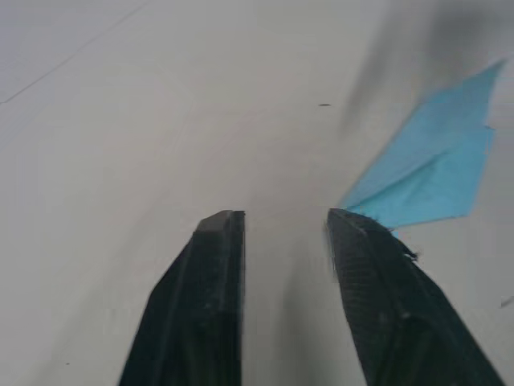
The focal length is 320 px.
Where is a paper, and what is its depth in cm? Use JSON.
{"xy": [434, 172], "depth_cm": 18.6}
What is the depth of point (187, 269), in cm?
6.4
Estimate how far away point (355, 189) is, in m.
0.183
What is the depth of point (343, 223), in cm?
8.7
